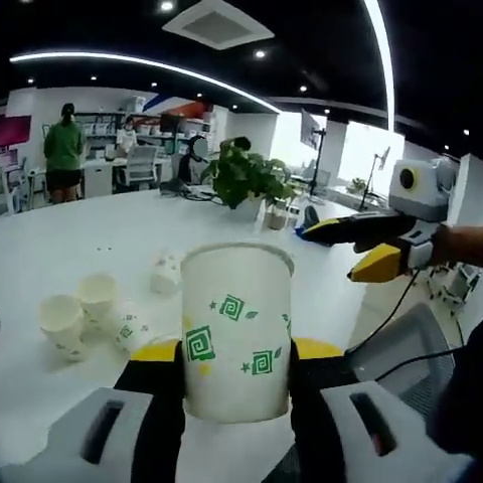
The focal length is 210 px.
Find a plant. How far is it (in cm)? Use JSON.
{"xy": [242, 175], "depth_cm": 76.7}
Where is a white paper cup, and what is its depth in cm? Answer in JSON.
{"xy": [99, 287], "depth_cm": 27.6}
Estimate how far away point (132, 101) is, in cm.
399.5
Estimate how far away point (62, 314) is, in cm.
20.7
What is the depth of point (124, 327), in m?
0.247
